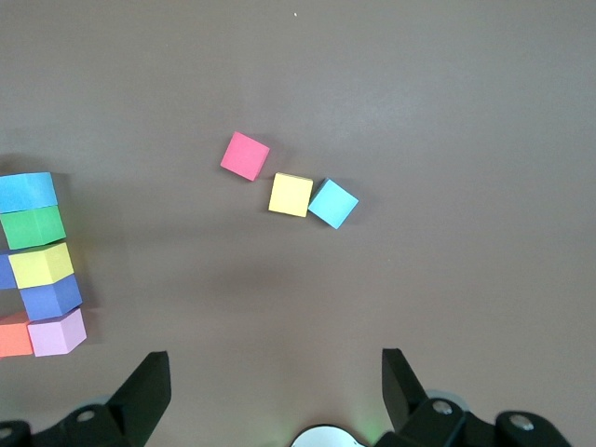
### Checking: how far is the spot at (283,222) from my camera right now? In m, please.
Around 0.651 m.

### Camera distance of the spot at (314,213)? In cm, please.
Roughly 64.7 cm.

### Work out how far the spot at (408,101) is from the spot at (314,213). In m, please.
Close to 0.250 m.

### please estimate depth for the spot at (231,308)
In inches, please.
26.9 in.

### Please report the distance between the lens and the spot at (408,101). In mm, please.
I'd say 608 mm.

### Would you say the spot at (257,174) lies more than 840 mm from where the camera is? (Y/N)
N

